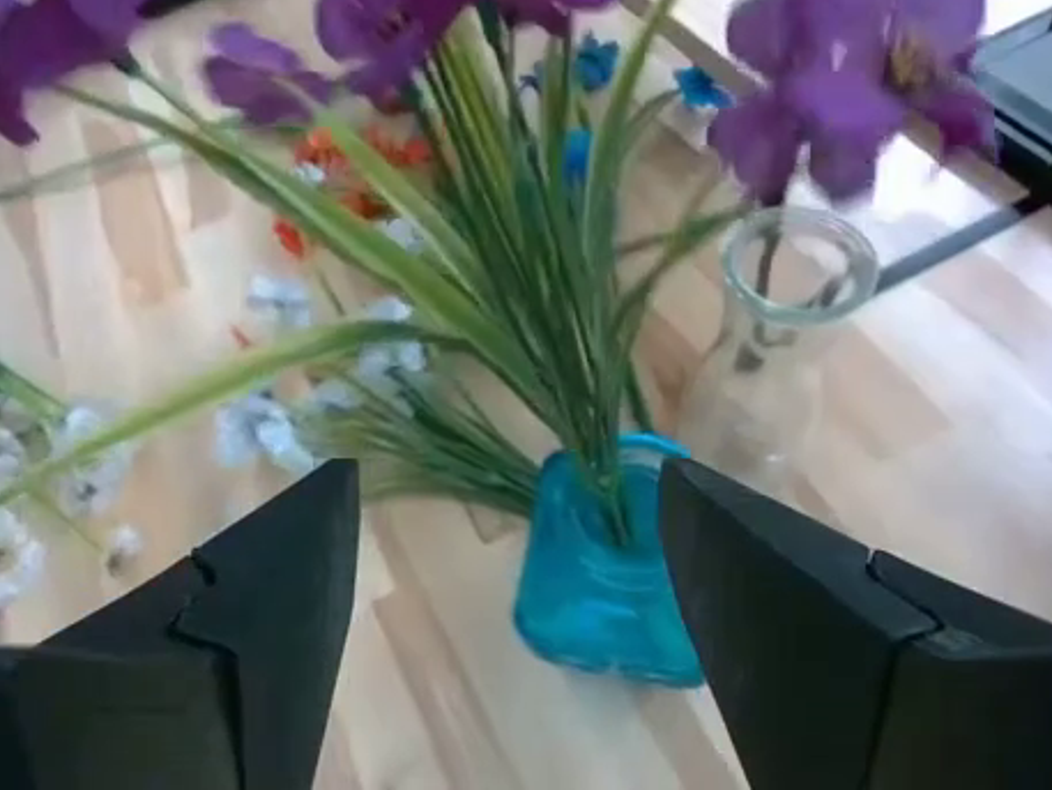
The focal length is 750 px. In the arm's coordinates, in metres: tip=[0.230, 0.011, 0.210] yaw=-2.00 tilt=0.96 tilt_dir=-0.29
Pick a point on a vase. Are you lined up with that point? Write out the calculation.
Vase: at (595, 616)
Where the gripper would land if lowered vertically: (592, 731)
Offset right in the picture ~ 0.006 m
Offset up in the picture ~ 0.020 m
Picture right, in the arm's axes = (cos(yaw), sin(yaw)) = (cos(-2.00), sin(-2.00)) = (-0.416, -0.909)
Picture up, in the arm's axes = (-sin(yaw), cos(yaw)) = (0.909, -0.416)
Move = offset right * picture right + offset up * picture up = 0.006 * (-0.416, -0.909) + 0.020 * (0.909, -0.416) = (0.016, -0.014) m
Target = tip + move = (0.230, 0.011) + (0.016, -0.014) = (0.246, -0.003) m
Length of the move = sqrt(0.016**2 + (-0.014)**2) = 0.021 m
Lined up (within 0.02 m)? 0.021 >= 0.02, so no
